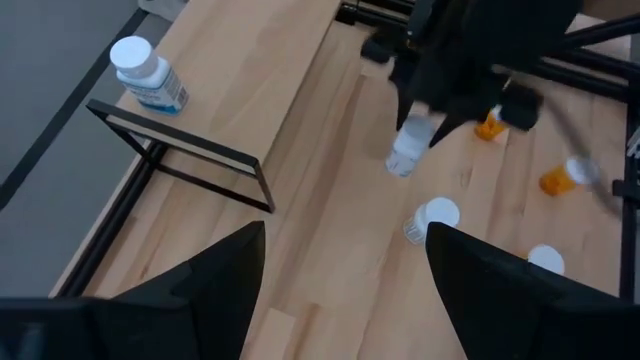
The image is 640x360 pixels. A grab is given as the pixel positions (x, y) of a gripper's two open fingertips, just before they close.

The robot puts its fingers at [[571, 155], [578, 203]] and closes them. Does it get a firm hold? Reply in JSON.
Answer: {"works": true}

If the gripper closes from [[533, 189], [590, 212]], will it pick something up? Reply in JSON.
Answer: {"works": false, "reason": "misses"}

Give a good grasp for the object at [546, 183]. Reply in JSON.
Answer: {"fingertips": [[552, 160], [578, 195]]}

